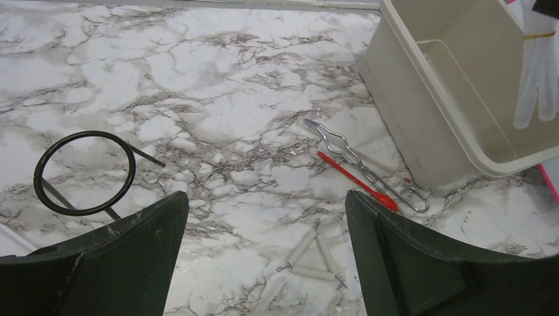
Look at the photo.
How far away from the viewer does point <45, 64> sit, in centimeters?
approx. 42.2 cm
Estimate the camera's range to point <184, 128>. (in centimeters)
approx. 42.1 cm
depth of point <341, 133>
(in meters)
approx. 0.464 m
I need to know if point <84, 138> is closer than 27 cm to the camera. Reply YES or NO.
NO
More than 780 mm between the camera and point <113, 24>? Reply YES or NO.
NO
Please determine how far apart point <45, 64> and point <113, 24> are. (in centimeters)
approx. 12.3 cm
